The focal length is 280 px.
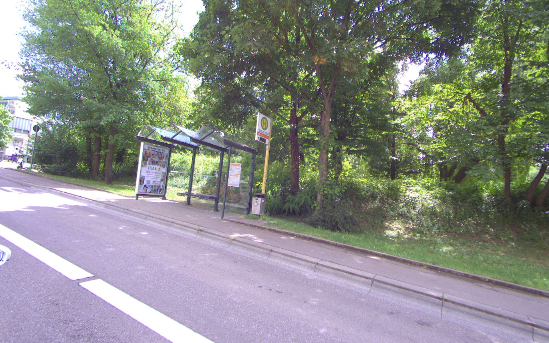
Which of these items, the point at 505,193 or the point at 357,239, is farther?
the point at 505,193

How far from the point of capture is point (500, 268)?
20.5 ft

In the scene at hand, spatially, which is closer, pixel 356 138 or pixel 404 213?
pixel 404 213

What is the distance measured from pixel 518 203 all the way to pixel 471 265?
6395 mm

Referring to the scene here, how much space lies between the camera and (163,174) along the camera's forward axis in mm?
12109

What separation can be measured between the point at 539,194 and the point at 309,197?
9220mm

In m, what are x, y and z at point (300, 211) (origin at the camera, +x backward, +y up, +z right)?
(-12.32, -1.37, 1.11)

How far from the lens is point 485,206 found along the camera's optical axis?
11.4m

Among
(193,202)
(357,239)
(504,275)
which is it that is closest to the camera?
(504,275)

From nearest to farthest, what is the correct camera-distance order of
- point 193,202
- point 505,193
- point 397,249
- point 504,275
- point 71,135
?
point 504,275 < point 397,249 < point 505,193 < point 193,202 < point 71,135

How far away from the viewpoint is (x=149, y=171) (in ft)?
37.8

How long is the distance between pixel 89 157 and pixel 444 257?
22.0 meters

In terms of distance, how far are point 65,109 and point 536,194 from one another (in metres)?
21.9

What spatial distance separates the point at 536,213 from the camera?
1025 cm

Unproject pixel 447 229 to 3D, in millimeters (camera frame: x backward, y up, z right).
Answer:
(-10241, -1768, 6249)

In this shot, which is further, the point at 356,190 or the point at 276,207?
the point at 356,190

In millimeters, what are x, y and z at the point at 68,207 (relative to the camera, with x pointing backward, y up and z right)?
(-8074, -786, -5928)

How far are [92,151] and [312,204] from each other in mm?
17343

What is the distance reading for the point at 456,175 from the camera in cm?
2593

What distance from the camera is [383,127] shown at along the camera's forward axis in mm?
11163

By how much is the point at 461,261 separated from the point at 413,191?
25.7 ft

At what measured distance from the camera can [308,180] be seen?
1702cm

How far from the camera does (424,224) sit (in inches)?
411
